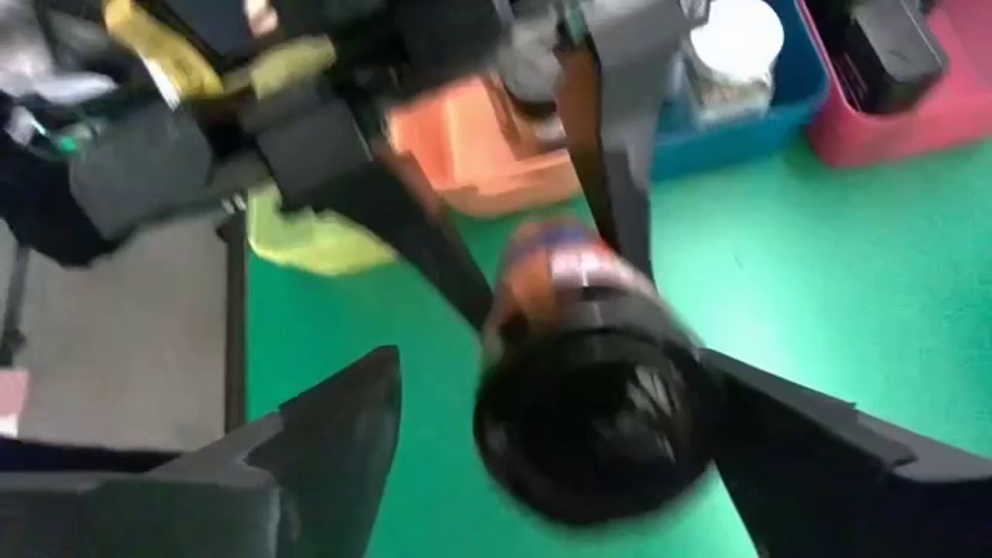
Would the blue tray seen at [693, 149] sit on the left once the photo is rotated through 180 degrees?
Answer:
yes
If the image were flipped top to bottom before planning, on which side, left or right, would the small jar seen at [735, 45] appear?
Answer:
right
